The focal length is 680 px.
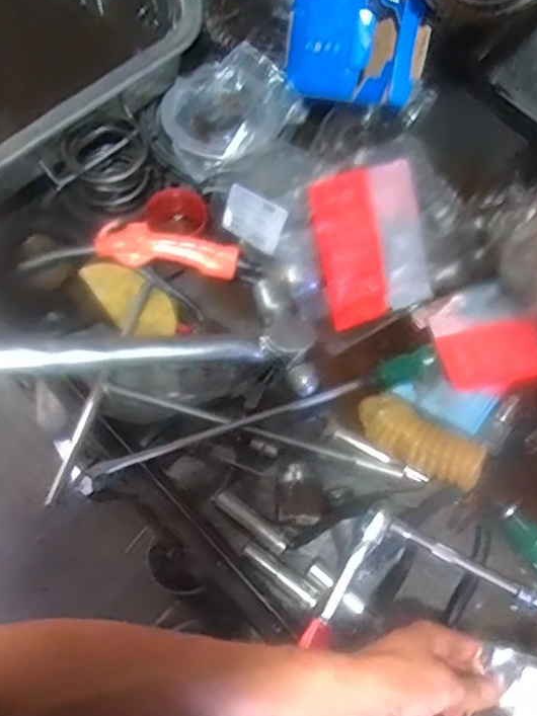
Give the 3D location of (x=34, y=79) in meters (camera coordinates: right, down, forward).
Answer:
(-0.539, -0.644, 1.586)

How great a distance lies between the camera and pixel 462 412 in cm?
68.2

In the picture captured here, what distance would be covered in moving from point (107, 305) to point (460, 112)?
52.1cm

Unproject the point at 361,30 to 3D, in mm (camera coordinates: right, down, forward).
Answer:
(97, -343, 712)

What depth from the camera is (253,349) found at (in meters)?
0.69

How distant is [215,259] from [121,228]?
0.343 feet

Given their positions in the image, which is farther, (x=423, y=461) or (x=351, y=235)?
(x=351, y=235)

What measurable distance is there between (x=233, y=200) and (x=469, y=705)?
0.52m

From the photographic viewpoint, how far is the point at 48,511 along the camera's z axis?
168.7cm

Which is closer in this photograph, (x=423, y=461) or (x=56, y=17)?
(x=423, y=461)

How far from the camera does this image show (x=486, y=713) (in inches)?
20.31

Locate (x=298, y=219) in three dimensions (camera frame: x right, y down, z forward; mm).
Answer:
(32, -147, 719)

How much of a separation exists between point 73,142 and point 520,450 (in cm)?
56.7

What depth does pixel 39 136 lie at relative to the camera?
0.70 meters

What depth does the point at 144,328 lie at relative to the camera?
722mm

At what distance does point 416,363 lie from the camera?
0.70 meters

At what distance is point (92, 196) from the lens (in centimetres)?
77.5

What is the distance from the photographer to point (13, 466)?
171.0 centimetres

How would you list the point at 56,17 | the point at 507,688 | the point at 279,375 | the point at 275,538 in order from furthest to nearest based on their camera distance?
the point at 56,17, the point at 279,375, the point at 275,538, the point at 507,688

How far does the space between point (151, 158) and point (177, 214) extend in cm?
6.8

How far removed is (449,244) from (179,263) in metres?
0.30

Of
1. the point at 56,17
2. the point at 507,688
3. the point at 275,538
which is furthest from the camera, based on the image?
the point at 56,17
